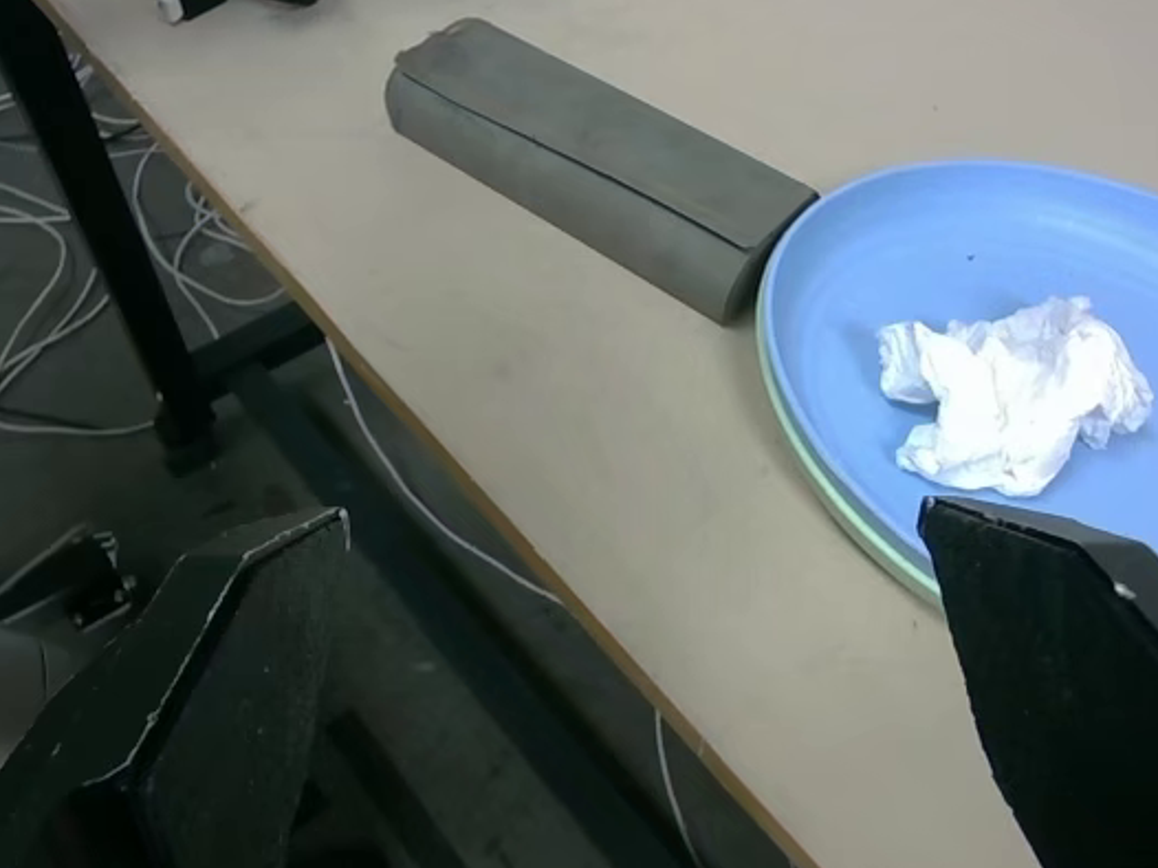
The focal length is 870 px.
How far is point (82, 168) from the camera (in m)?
0.73
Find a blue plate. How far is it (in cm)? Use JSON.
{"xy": [982, 245], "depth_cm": 28.6}
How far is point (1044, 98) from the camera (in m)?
0.35
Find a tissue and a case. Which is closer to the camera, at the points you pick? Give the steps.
Tissue: at (1013, 393), depth ≈ 22.8 cm
Case: at (591, 161), depth ≈ 28.1 cm
Comparison: 22.8 < 28.1
Closer to the camera: tissue
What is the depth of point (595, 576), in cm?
22.4
